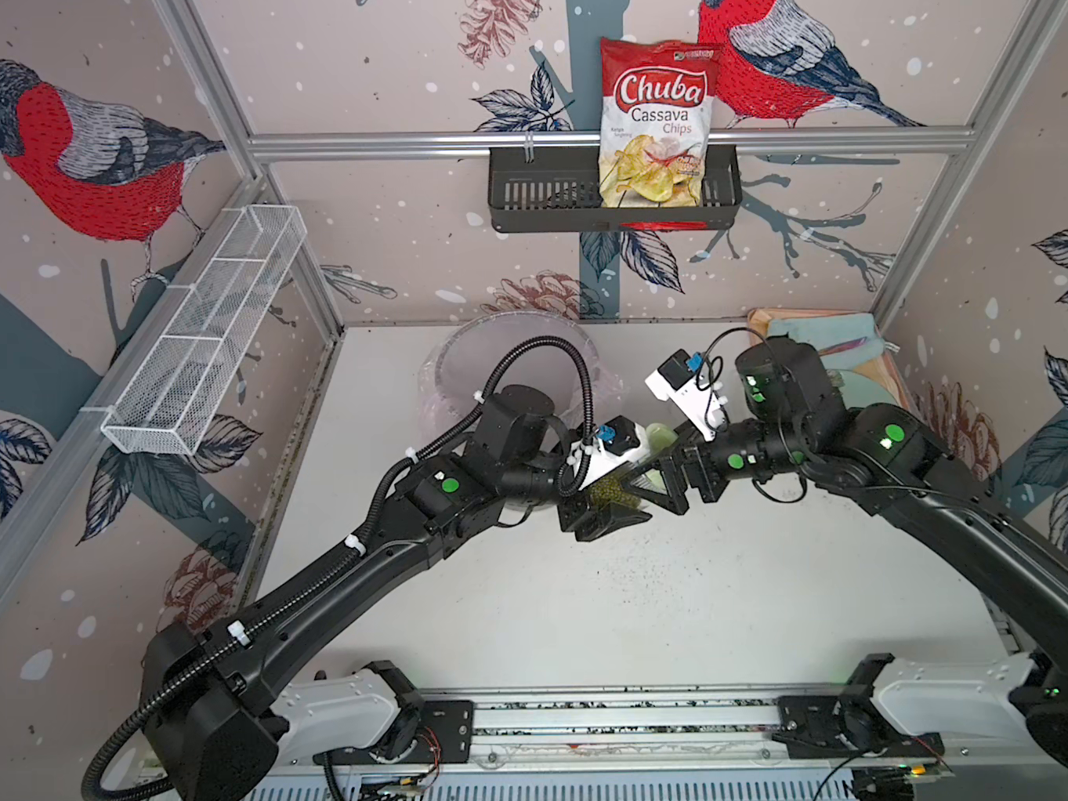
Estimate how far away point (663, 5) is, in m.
0.845
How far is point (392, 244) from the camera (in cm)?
114.0
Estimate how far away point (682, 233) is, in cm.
114.4
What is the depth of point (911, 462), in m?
0.463
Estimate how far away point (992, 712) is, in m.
0.501
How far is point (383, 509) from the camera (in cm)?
50.2
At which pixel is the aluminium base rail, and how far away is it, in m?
(669, 732), 0.755 m
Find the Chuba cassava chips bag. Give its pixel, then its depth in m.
(656, 99), 0.860 m
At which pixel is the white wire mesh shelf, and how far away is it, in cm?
(254, 251), 92.9 cm
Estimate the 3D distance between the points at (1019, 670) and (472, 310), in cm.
105.9
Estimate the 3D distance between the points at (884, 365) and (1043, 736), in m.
0.816
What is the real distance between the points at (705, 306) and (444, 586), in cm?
78.2
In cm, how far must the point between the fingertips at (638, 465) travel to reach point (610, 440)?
8.9
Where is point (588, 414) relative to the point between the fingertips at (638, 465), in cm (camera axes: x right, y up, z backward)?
-5.8, 6.3, 7.2
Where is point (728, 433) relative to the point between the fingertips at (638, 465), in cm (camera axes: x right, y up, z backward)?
8.2, 4.6, 8.0
